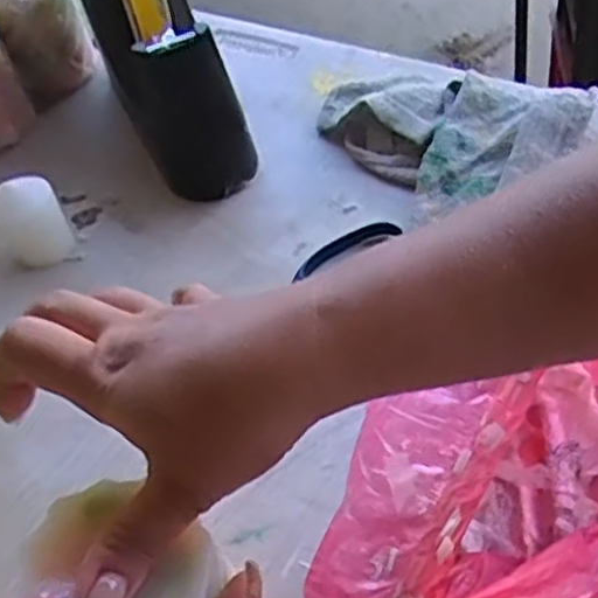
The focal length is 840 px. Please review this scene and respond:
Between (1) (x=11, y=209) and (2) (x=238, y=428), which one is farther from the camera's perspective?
(1) (x=11, y=209)

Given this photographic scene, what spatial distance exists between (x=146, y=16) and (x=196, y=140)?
0.074 m

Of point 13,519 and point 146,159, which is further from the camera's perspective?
point 146,159

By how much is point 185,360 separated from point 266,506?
0.412 ft

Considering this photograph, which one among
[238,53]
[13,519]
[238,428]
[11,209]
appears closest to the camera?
[238,428]

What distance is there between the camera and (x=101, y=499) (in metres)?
0.319

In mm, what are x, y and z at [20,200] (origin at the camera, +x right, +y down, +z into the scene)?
(-155, -55, 514)

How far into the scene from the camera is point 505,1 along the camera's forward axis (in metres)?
2.243

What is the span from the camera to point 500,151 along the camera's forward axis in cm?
50.2

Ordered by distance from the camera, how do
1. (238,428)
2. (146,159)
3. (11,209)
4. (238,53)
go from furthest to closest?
(238,53) → (146,159) → (11,209) → (238,428)

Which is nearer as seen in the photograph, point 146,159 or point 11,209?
point 11,209

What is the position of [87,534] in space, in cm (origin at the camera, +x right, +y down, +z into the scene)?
(-7.5, 8.5, 31.4)

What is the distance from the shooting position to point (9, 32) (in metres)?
0.617

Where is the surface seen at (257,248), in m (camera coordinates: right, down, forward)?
(-0.023, -0.030, 0.517)

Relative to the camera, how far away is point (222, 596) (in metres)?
0.301

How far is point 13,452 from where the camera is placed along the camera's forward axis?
0.437m

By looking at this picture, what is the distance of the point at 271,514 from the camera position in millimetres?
383

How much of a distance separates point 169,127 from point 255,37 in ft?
0.556

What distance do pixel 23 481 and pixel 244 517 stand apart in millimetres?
115

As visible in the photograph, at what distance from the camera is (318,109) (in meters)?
0.596

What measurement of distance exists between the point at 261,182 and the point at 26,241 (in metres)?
0.143

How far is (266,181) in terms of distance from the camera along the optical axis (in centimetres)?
55.2

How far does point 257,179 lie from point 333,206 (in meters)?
0.059
